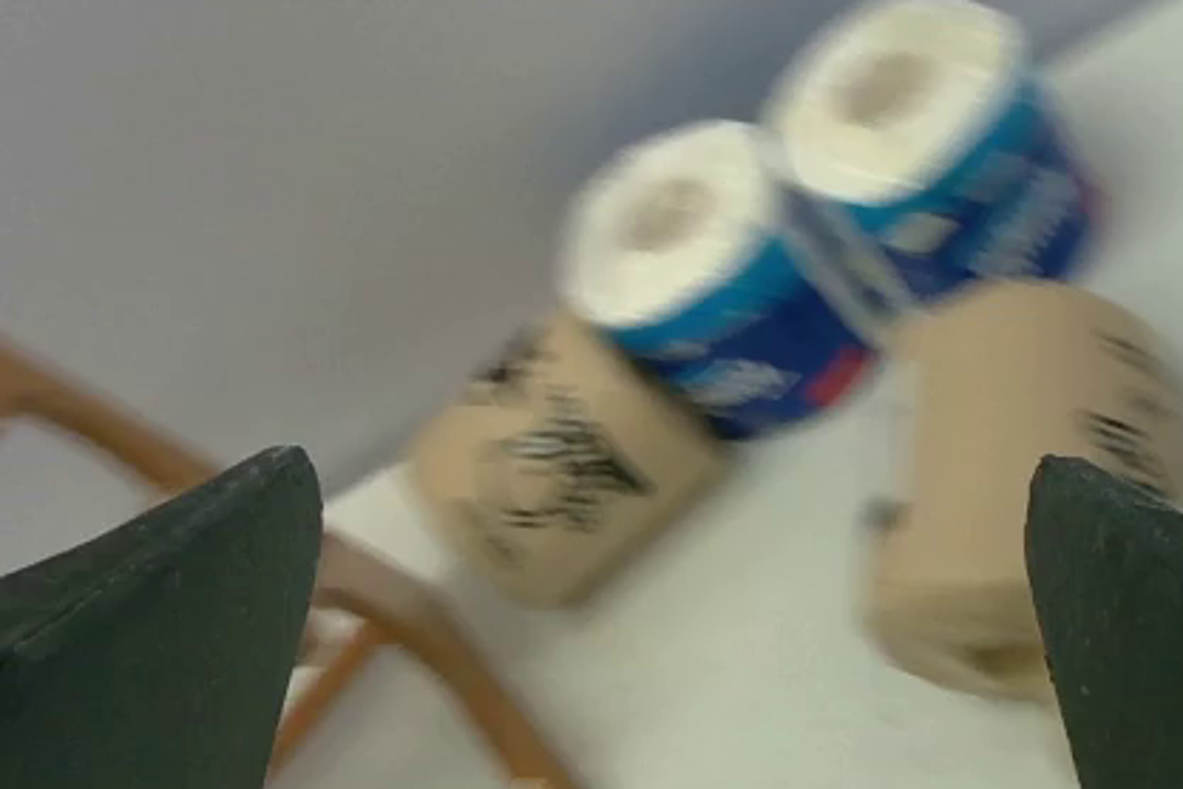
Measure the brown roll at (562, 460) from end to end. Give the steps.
Physical span ≈ 11.3 cm
Edges: (459, 554), (648, 382)
Apparent span = √((648 - 459)² + (554 - 382)²) = 256 px
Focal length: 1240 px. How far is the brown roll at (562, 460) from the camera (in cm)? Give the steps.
Depth = focal length · physical span / apparent span = 1240 · 11.3 / 256 = 54.7 cm
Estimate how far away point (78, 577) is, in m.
0.10
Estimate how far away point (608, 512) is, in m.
0.55
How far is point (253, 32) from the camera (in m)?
0.54
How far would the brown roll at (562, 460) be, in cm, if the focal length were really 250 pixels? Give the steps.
Depth = focal length · physical span / apparent span = 250 · 11.3 / 256 = 11.0 cm
